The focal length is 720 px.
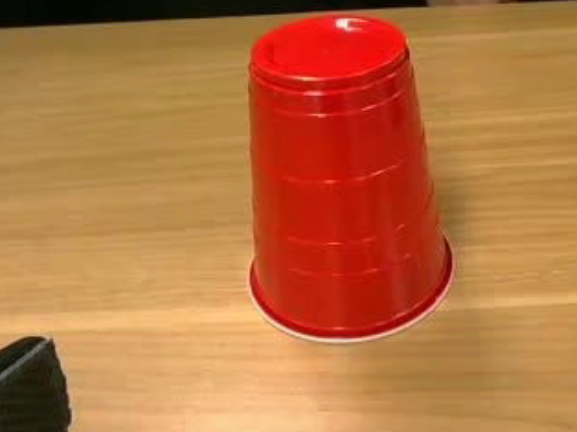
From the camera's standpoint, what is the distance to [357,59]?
26.0cm

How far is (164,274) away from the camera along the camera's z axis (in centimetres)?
35.7

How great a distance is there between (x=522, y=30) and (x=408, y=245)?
1.058 feet

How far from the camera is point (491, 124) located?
0.426m

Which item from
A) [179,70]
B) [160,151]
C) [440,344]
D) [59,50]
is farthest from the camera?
[59,50]

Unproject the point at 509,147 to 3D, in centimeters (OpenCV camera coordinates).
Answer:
(12.8, -3.9, 40.4)

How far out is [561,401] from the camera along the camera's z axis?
0.266 metres

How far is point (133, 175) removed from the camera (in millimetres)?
430

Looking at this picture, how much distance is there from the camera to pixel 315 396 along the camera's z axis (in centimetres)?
28.7

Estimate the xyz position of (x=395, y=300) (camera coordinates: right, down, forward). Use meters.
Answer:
(0.044, 0.034, 0.293)

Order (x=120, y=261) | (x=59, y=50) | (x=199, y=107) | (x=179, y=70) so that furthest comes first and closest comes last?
(x=59, y=50)
(x=179, y=70)
(x=199, y=107)
(x=120, y=261)

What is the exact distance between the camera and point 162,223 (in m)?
0.390

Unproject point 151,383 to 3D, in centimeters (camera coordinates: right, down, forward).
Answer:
(-5.3, 6.5, 30.5)

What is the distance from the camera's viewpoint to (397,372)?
11.42 inches

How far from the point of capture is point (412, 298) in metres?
0.295

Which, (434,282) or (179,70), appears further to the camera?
(179,70)

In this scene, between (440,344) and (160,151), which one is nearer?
(440,344)

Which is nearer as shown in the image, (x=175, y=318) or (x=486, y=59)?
(x=175, y=318)

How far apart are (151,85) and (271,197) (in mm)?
266

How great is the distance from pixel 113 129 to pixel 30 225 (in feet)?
0.321

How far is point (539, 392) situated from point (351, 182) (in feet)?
0.352

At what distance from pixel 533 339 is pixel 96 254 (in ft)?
0.701

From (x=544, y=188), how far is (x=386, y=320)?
0.428ft
